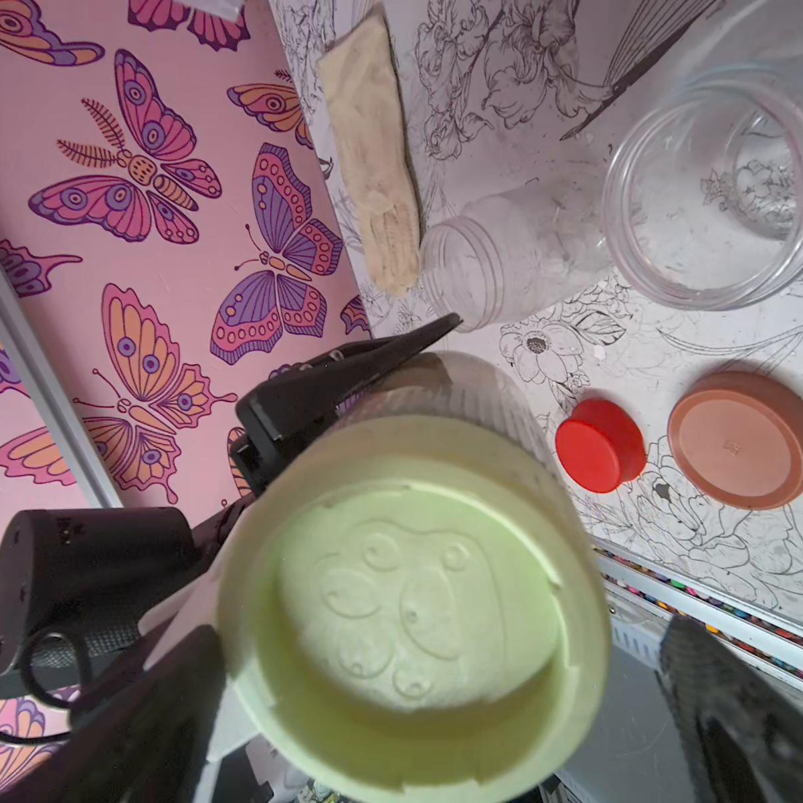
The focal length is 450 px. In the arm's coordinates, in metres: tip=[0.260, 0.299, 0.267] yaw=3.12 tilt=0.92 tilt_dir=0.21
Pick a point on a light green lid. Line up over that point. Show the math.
Light green lid: pixel (415, 620)
Going straight down, the gripper lands at: (445, 651)
Error right in the picture ≈ -0.003 m
Error up in the picture ≈ 0.012 m
Picture right, in the arm's axes = (cos(yaw), sin(yaw)) = (cos(3.12), sin(3.12)) = (-1.000, 0.022)
Picture up, in the arm's axes = (-sin(yaw), cos(yaw)) = (-0.022, -1.000)
Move = error right × picture right + error up × picture up = -0.003 × (-1.000, 0.022) + 0.012 × (-0.022, -1.000) = (0.003, -0.012) m
Target = tip + move = (0.260, 0.299) + (0.003, -0.012) = (0.263, 0.287) m
Distance to move = √(0.003² + (-0.012)²) = 0.012 m
Already lined up (within 0.02 m)? 0.012 < 0.02, so yes
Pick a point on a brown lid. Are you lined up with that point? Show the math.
Brown lid: pixel (745, 436)
Going straight down, the gripper lands at: (445, 651)
Error right in the picture ≈ -0.014 m (as if seen from straight overhead; perspective puts the point's pixel right of the landing spot)
Error up in the picture ≈ -0.086 m (as if seen from straight overhead; perspective puts the point's pixel above the landing spot)
Picture right, in the arm's axes = (cos(yaw), sin(yaw)) = (cos(3.12), sin(3.12)) = (-1.000, 0.022)
Picture up, in the arm's axes = (-sin(yaw), cos(yaw)) = (-0.022, -1.000)
Move = error right × picture right + error up × picture up = -0.014 × (-1.000, 0.022) + (-0.086) × (-0.022, -1.000) = (0.016, 0.086) m
Target = tip + move = (0.260, 0.299) + (0.016, 0.086) = (0.276, 0.385) m
Distance to move = √(0.016² + 0.086²) = 0.087 m
Lined up (within 0.02 m)? 0.087 ≥ 0.02, so no
